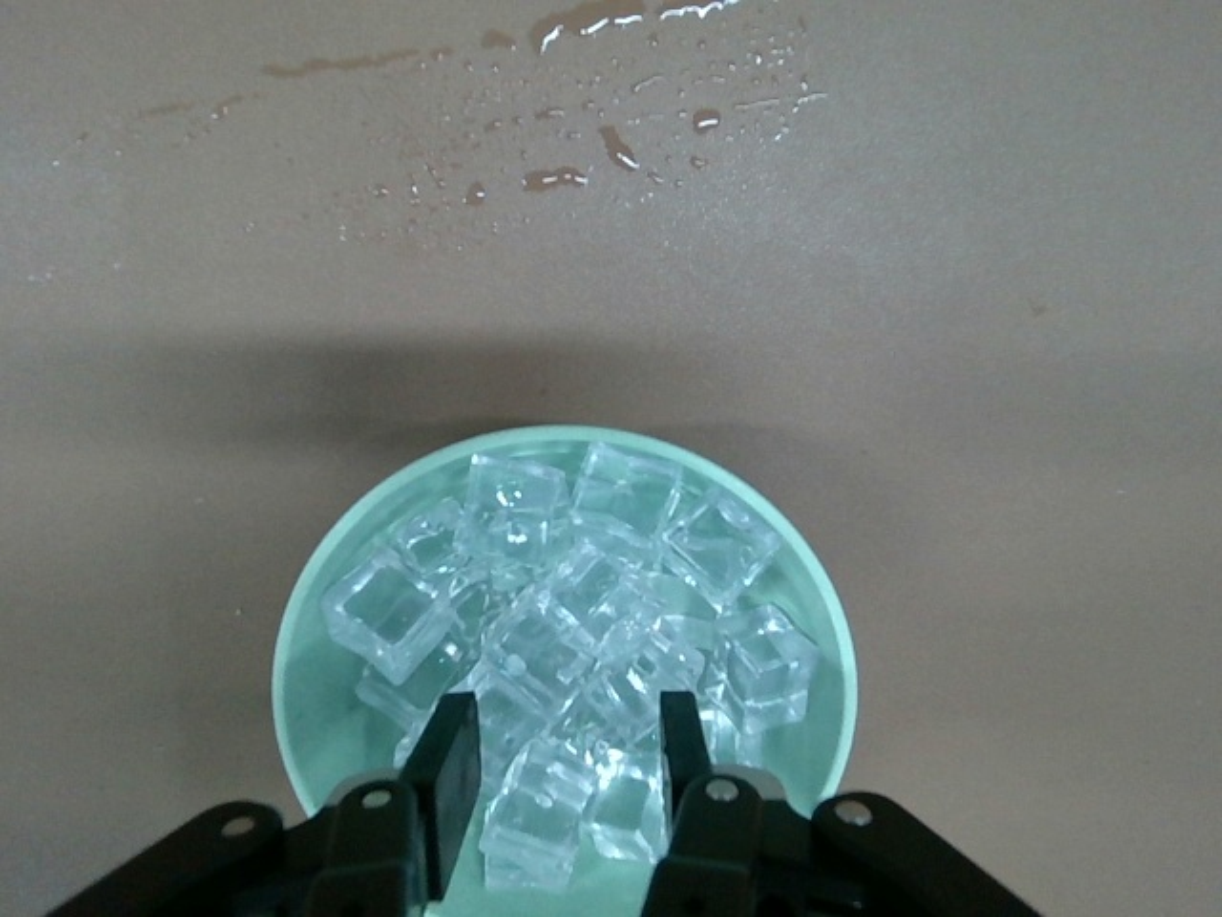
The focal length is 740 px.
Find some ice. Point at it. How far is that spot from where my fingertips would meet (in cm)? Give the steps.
Where the fingertips would meet: at (566, 730), depth ≈ 16.4 cm
Ice: at (718, 545), depth ≈ 17.8 cm
Forward = object depth − fingertip depth = 17.8 − 16.4 = 1.4 cm
Right of the fingertips ≈ 3.6 cm
Down from the fingertips ≈ -4.0 cm
Distance = √(forward² + right² + down²) = √(1.4² + 3.6² + (-4.0)²) = 5.6 cm
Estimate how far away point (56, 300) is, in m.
0.20
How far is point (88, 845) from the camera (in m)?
0.24
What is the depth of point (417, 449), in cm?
21.2
